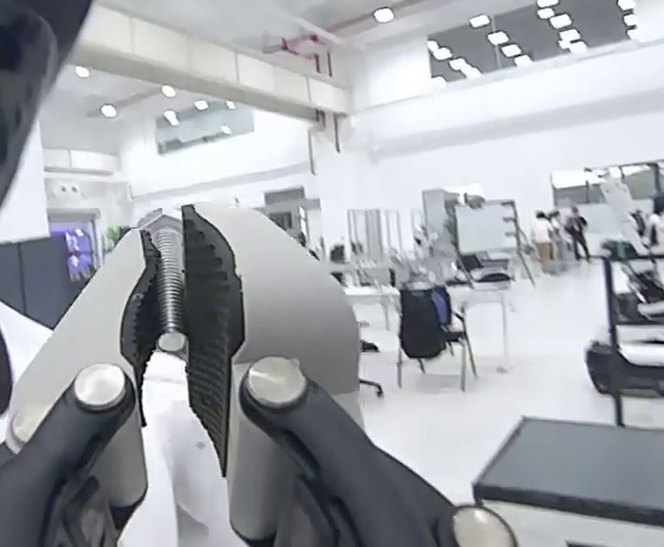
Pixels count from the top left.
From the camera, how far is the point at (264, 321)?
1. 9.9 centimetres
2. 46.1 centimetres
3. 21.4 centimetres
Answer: 1
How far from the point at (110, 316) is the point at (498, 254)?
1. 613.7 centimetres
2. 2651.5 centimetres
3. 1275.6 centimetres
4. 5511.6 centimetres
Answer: 1
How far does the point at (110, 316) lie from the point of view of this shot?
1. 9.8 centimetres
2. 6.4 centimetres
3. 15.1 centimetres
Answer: 1
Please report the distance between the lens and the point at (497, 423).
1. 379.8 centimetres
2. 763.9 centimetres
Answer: 1
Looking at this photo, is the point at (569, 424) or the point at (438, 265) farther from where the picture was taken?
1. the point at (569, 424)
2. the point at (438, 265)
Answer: 2
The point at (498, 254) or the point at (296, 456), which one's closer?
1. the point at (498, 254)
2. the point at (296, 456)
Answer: 2
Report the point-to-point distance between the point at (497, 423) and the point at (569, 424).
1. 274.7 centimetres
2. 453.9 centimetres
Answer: 1
